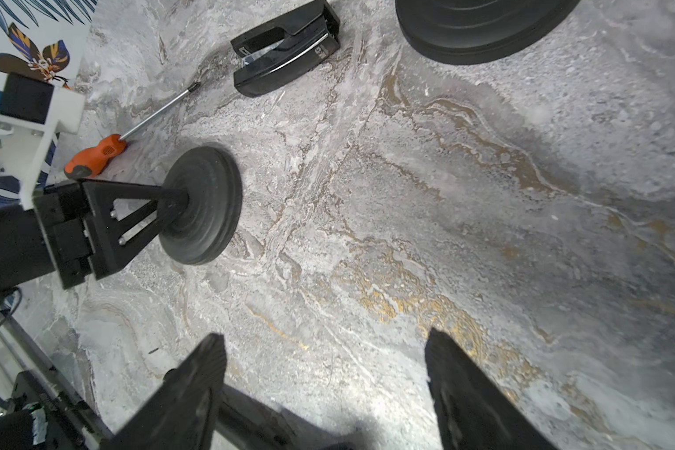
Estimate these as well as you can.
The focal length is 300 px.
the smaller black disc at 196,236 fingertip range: 0.21 meters.
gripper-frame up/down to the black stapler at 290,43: 0.07 meters up.
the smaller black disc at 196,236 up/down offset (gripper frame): 0.07 meters down.
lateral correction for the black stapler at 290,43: Left.
